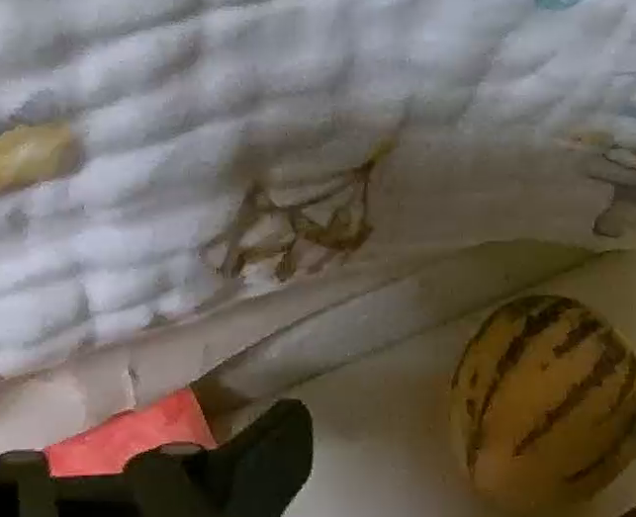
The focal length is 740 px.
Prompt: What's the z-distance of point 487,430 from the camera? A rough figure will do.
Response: ~0.16 meters

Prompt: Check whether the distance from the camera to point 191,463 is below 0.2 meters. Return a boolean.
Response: True

